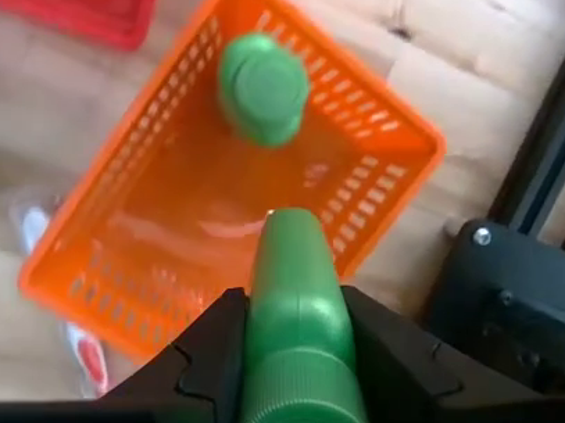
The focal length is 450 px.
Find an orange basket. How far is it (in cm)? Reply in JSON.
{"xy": [147, 247], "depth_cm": 23.7}
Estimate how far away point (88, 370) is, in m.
0.243
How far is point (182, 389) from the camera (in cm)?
6.1
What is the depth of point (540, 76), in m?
0.245
